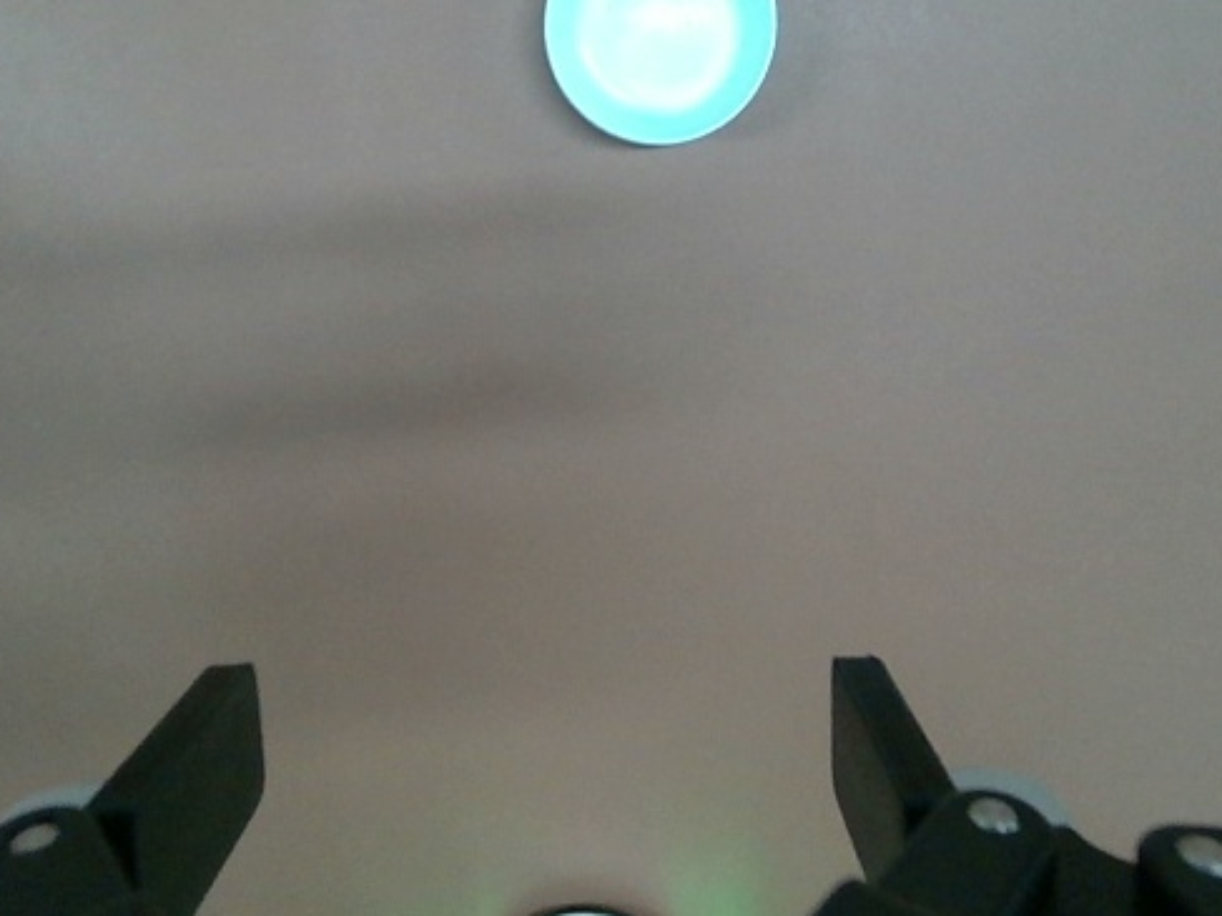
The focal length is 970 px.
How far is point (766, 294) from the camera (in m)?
0.574
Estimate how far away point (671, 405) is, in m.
0.589
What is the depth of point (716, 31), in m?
0.537
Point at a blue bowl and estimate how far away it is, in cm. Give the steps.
Position in the image: (663, 6)
Edge pixels: (545, 25), (776, 25)
Apparent span = 776 - 545 = 231 px
True span ~ 12.5 cm
Distance = focal length * true span / apparent span = 970 * 12.5 / 231 = 52.5 cm
